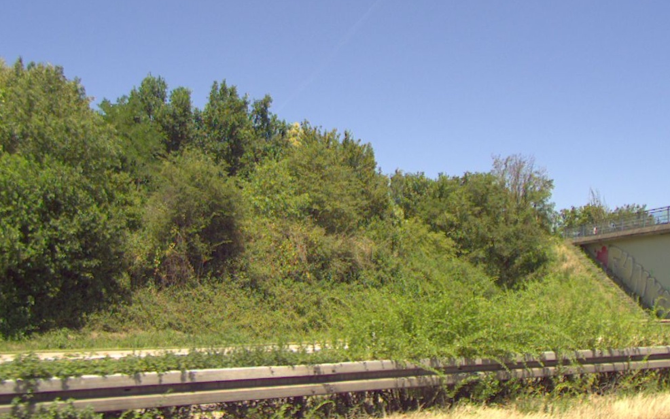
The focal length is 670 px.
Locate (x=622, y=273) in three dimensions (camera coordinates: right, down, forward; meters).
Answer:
(22.26, 4.96, 54.66)

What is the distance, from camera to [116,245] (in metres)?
27.2

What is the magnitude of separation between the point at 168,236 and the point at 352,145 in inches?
836

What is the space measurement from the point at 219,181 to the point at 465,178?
31.6 metres

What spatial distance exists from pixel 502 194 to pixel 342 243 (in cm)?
2457

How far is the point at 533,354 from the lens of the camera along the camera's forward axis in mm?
8597

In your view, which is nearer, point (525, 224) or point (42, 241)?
point (42, 241)

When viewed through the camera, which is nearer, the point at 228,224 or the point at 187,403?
the point at 187,403

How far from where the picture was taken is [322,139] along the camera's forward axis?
48.3 metres

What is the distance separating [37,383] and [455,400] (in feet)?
15.5

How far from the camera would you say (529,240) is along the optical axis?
175 feet

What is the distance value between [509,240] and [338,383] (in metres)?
48.9

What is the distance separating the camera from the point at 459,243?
57.4 metres

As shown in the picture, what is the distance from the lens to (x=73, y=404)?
5197mm

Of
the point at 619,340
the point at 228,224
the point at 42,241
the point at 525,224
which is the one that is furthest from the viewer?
the point at 525,224

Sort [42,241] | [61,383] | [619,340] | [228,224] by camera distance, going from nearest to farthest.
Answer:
[61,383], [619,340], [42,241], [228,224]

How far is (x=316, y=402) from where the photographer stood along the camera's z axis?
670cm

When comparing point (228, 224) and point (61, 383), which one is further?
point (228, 224)

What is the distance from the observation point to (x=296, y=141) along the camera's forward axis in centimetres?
4849

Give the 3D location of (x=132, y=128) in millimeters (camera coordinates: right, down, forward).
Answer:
(-11843, -4582, 38666)

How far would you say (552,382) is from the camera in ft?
24.1

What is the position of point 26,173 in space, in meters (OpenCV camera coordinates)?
(-11.77, -1.36, 24.76)

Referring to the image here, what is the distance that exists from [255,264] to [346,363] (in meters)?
25.0
